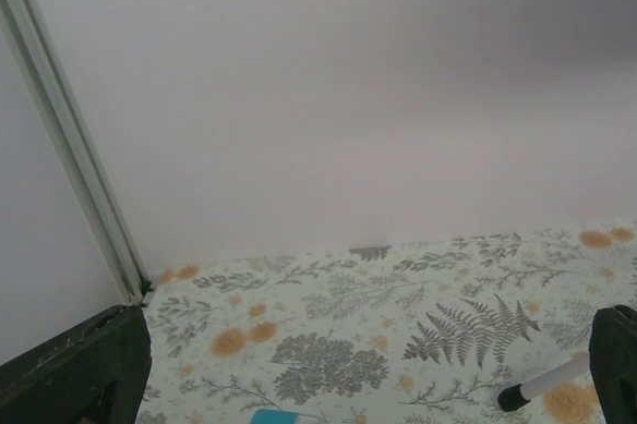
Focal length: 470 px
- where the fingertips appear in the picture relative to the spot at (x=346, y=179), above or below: below
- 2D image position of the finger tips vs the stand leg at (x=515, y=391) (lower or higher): higher
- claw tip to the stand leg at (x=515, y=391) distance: 16.3in
